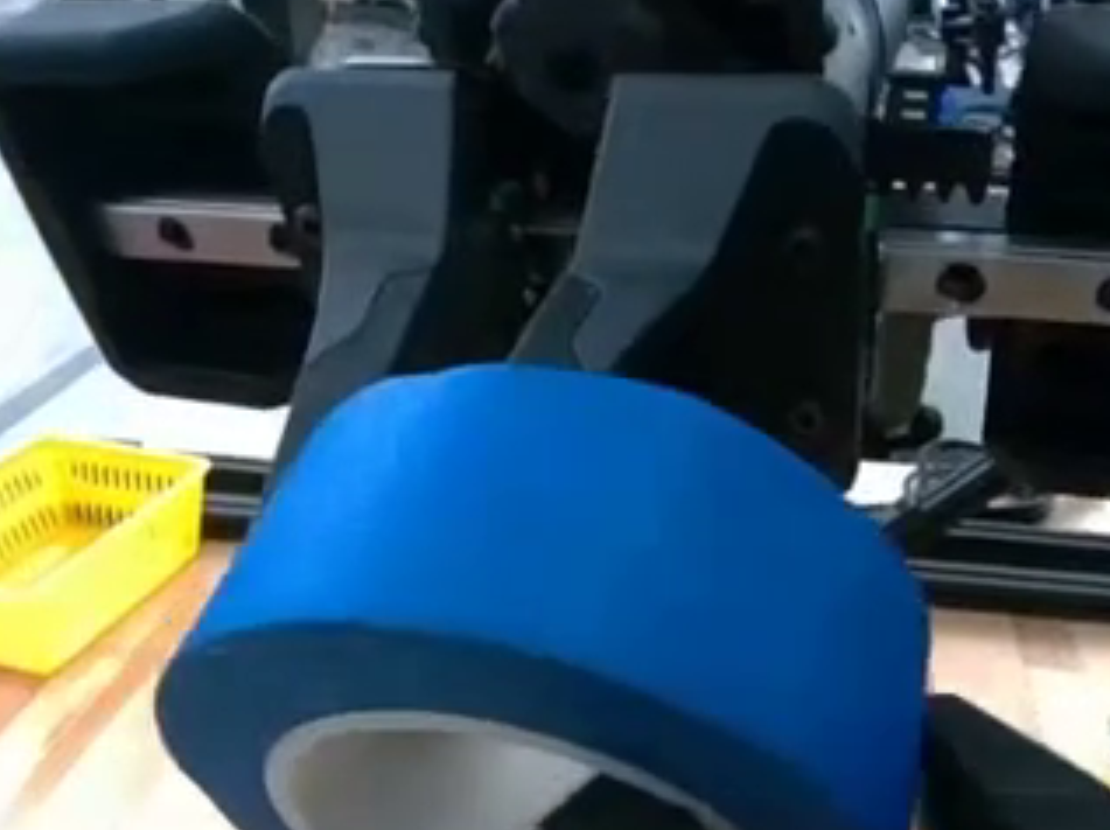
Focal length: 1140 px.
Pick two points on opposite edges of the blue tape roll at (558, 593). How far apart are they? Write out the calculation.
Physical span ≈ 5.1 cm
Opposite edges: (227, 580), (916, 754)
Apparent span = √((916 - 227)² + (754 - 580)²) = 711 px
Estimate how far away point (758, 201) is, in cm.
12.7
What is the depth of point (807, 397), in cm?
14.0
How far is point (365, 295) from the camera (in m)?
0.134
